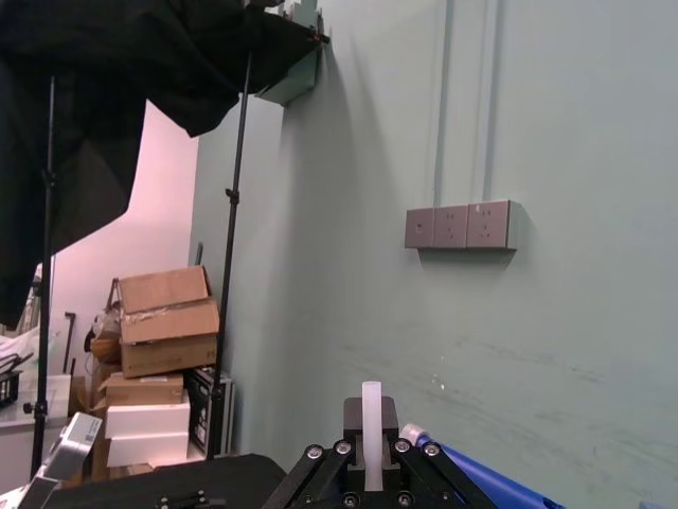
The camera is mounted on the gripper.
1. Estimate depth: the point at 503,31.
80.3 centimetres.
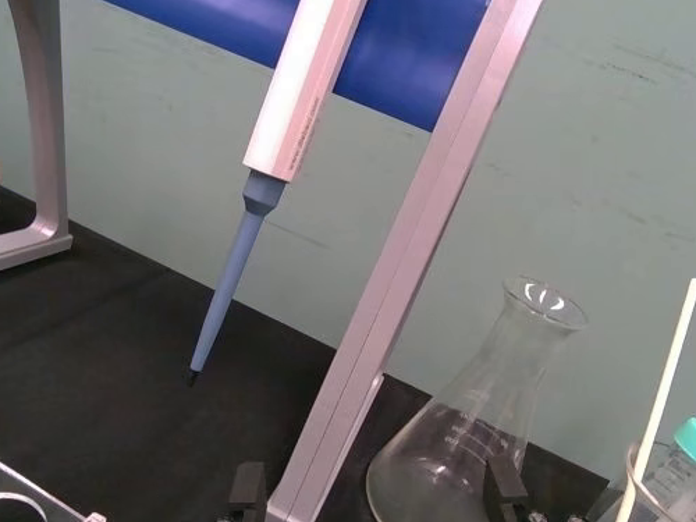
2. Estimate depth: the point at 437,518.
26.7 centimetres.
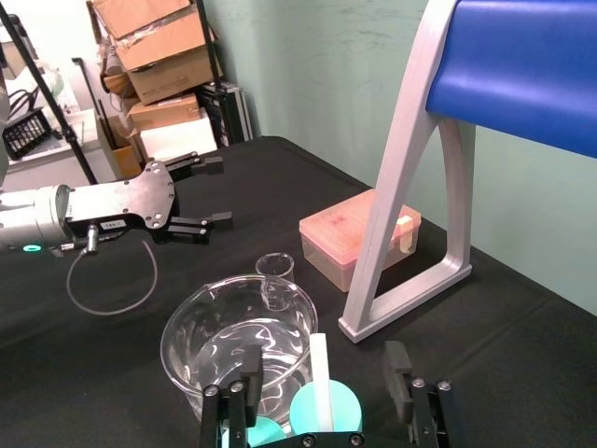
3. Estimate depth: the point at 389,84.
83.3 centimetres.
